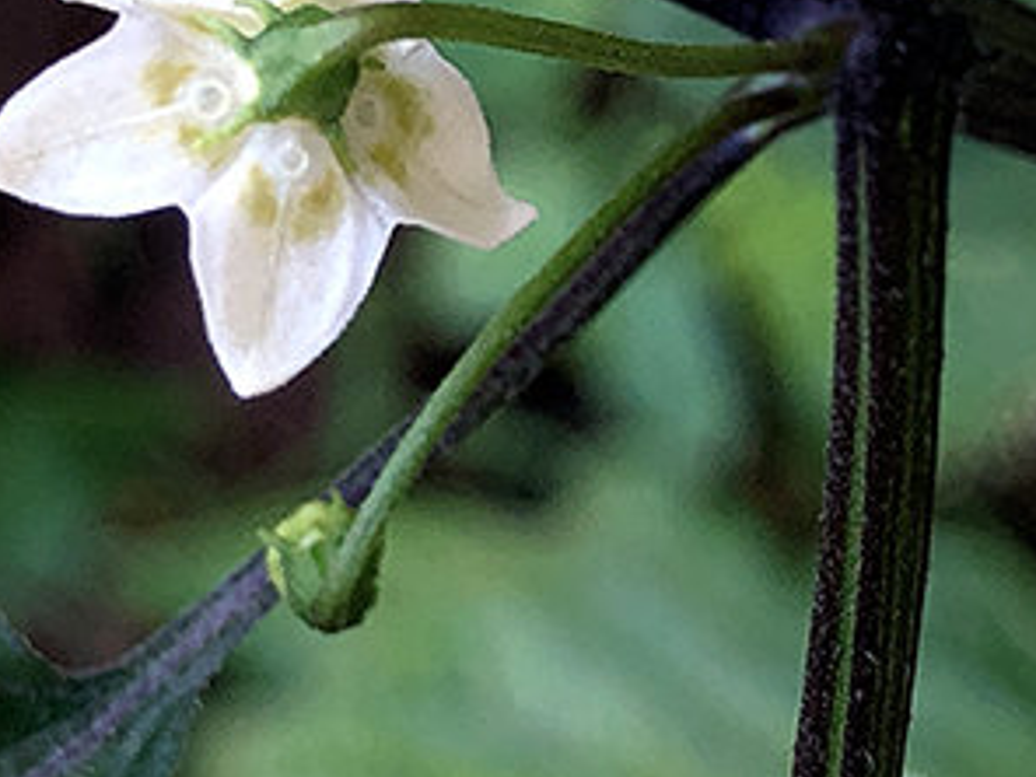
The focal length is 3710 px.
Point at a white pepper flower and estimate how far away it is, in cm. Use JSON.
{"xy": [253, 145], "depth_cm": 12.0}
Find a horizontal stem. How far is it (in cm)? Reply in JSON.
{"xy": [582, 43], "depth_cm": 11.2}
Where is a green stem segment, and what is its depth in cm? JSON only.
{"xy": [355, 533], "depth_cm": 11.1}
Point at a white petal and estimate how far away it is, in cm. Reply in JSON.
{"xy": [281, 253], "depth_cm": 12.1}
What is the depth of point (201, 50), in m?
0.120
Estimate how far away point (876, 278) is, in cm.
12.3
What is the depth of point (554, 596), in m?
0.285
